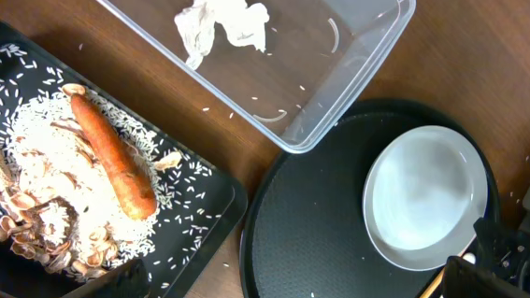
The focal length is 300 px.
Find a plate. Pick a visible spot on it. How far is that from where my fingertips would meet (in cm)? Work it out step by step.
Where the fingertips would meet: pixel (295, 274), depth: about 9.5 cm
Plate: pixel (426, 188), depth: about 40.2 cm
Forward = object depth - fingertip depth = 40.2 - 9.5 = 30.7 cm
Right of the fingertips: about 17.2 cm
Down from the fingertips: about -0.5 cm
Total distance = sqrt(forward^2 + right^2 + down^2) = sqrt(30.7^2 + 17.2^2 + (-0.5)^2) = 35.2 cm
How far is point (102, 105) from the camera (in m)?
0.29
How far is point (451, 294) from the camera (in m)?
0.09
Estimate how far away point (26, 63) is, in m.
0.27
